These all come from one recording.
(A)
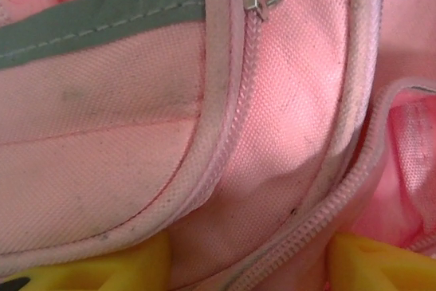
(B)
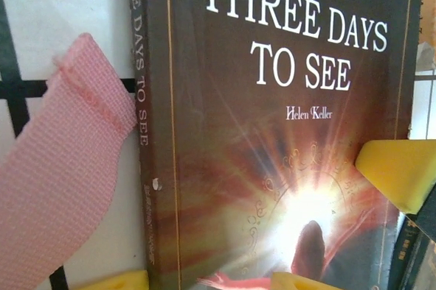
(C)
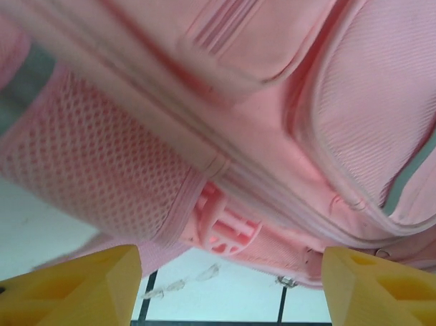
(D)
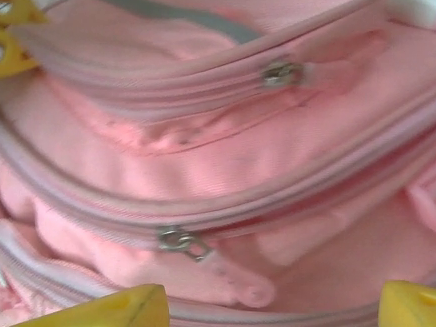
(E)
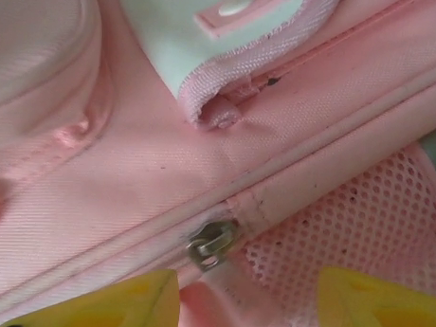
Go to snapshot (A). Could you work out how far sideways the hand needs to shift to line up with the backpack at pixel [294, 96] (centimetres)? 1.1 centimeters to the right
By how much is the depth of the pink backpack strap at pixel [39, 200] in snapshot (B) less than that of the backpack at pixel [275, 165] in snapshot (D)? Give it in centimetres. 7.0 centimeters
